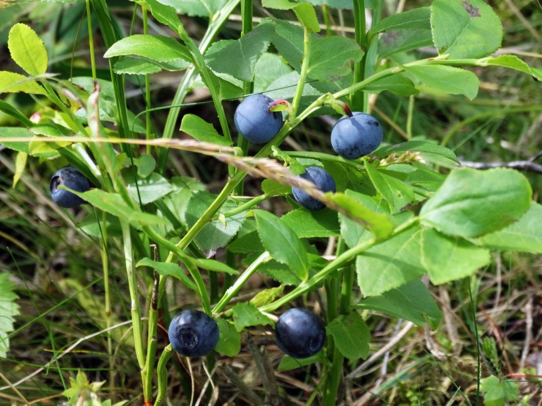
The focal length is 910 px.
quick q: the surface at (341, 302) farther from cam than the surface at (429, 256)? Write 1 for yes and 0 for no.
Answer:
1
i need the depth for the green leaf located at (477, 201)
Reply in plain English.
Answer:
122 mm from the camera.
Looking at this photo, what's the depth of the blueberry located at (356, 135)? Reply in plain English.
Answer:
About 140 mm from the camera.
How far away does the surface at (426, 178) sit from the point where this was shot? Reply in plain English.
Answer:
Depth: 147 mm.
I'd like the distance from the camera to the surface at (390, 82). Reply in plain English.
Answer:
Close to 150 mm.
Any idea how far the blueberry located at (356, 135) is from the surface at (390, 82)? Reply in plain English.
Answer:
Best guess: 15 mm.
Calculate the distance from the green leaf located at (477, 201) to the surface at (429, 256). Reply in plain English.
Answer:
10 mm or so.
